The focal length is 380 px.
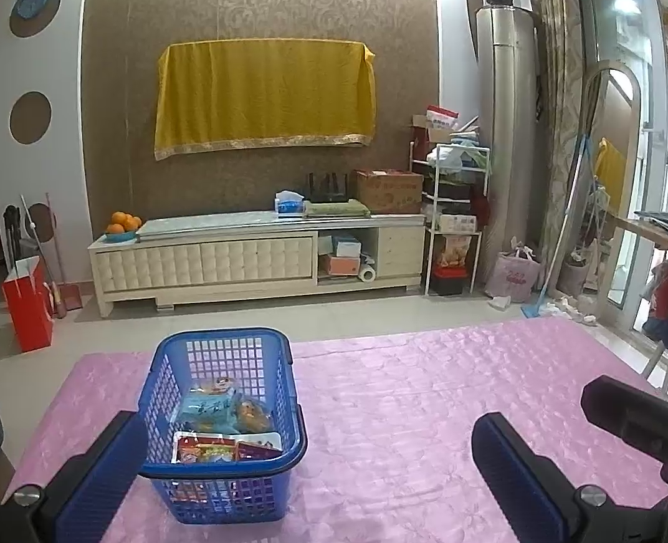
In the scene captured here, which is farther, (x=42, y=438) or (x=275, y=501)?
(x=42, y=438)

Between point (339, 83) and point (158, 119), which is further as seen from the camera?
point (339, 83)

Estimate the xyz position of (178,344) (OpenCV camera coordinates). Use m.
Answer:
(-0.223, 0.103, 0.510)

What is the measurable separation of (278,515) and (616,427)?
1.246ft

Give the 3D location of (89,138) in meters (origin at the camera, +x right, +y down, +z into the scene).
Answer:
(-1.356, -0.781, 1.741)

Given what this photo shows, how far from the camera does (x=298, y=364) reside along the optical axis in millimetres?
681

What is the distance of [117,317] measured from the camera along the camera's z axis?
173.0 cm

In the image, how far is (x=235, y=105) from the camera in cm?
181.7

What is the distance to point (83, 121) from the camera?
1695 millimetres

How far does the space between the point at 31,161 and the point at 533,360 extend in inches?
97.33

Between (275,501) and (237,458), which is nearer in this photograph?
(275,501)

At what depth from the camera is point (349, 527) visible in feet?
1.19

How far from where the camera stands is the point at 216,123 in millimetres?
1823

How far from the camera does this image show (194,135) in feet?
5.95

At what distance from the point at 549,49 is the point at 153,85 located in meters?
2.27

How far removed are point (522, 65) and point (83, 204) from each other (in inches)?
103.07

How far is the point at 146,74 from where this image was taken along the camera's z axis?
169.9 cm
